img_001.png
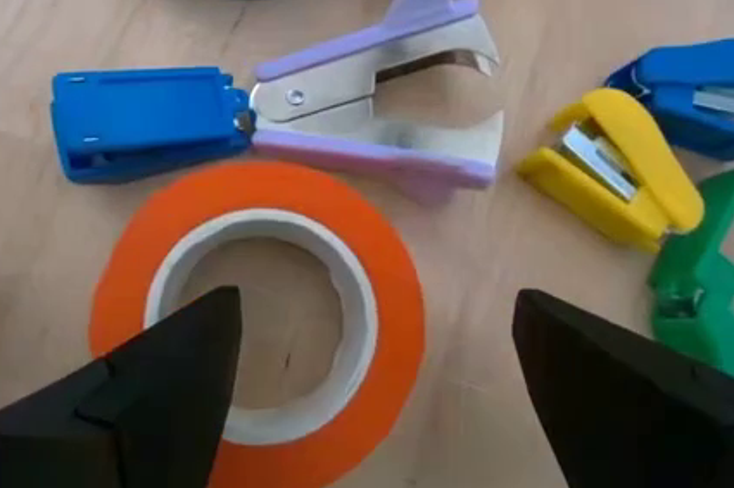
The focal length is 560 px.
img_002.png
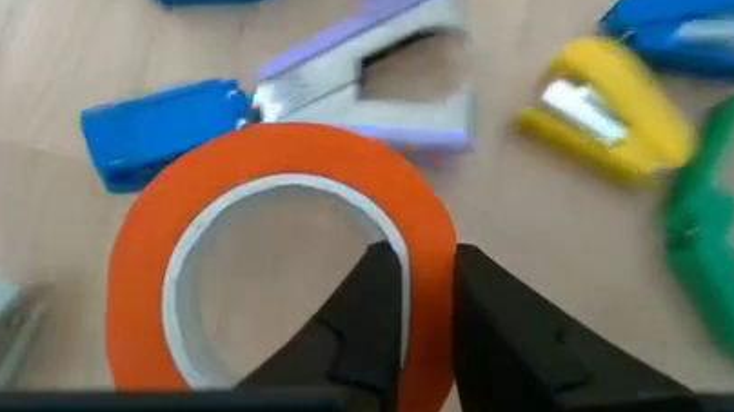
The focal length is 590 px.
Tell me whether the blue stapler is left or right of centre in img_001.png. left
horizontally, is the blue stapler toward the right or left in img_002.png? right
